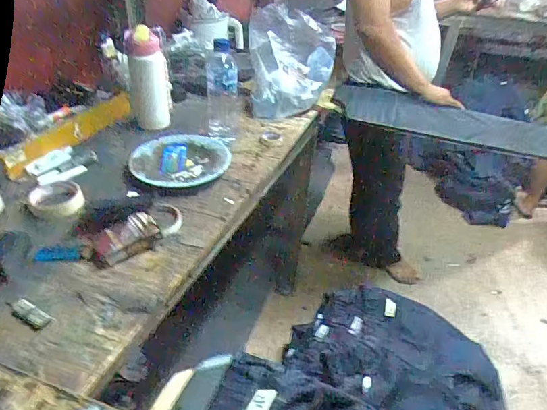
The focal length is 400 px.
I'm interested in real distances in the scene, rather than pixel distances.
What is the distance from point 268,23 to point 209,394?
32.62 inches

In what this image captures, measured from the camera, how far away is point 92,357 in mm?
478

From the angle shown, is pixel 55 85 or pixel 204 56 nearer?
pixel 55 85

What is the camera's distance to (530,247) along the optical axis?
81.97 inches

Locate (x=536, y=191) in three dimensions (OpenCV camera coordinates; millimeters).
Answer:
(1572, -79, 2393)

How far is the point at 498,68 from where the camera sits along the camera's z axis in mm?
1072

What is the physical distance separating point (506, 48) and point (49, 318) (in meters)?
1.129

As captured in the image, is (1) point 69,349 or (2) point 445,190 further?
(2) point 445,190

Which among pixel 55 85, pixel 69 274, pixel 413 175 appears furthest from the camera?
pixel 413 175

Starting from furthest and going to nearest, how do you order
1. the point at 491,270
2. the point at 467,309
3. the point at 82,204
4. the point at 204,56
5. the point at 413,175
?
the point at 413,175 → the point at 491,270 → the point at 467,309 → the point at 204,56 → the point at 82,204

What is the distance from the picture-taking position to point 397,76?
1292 millimetres

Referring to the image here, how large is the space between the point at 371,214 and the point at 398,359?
0.869 m

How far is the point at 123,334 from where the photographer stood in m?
0.506

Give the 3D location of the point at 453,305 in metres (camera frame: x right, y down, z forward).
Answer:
(0.773, 0.431, 1.726)

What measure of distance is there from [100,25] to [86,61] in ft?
0.287

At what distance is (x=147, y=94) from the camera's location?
3.090 ft

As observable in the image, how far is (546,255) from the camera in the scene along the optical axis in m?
2.054

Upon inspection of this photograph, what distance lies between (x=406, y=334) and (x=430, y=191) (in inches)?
59.52

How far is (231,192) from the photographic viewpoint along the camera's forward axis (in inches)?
29.91

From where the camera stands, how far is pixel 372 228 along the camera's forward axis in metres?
1.784

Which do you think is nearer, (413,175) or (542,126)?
(542,126)

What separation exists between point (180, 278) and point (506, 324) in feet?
5.233

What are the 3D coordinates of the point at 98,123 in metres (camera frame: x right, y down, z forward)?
(-0.401, -0.187, 0.925)
